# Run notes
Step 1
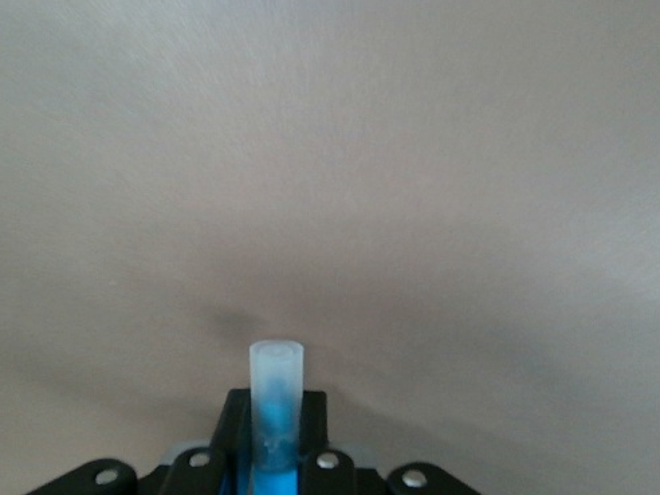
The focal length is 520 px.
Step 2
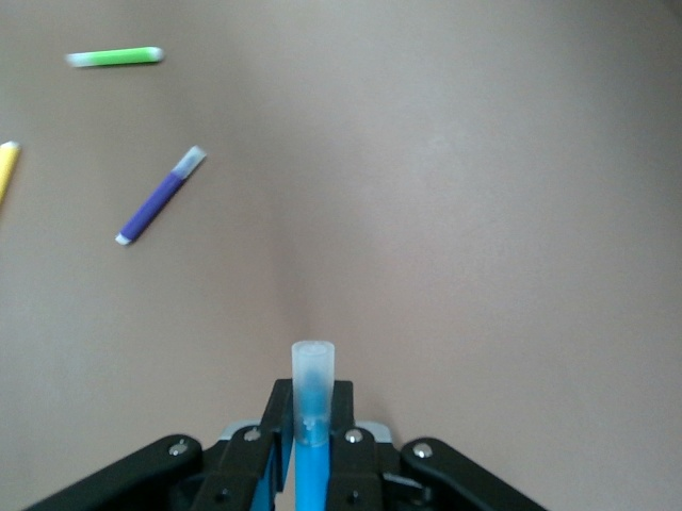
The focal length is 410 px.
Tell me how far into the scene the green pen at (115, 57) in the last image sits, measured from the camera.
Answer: Depth: 49.7 centimeters.
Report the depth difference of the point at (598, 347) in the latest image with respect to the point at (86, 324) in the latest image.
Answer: Close to -13.8 centimeters.
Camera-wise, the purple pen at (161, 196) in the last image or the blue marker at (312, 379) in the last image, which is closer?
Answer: the blue marker
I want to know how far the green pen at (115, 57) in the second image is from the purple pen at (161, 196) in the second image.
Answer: The distance is about 20.5 centimeters.
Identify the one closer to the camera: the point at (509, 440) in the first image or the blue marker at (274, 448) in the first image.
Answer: That's the blue marker at (274, 448) in the first image.
